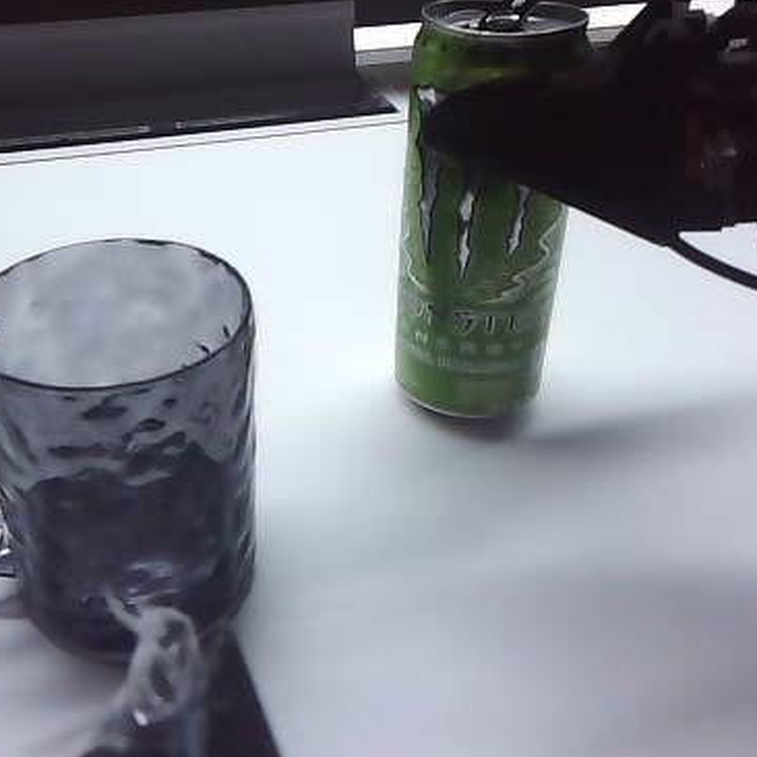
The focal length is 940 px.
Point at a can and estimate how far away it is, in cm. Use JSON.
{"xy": [474, 296], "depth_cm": 32.5}
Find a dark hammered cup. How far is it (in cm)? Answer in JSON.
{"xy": [118, 416], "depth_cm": 22.3}
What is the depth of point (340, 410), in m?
0.37
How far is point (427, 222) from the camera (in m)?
0.32
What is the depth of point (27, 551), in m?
0.26
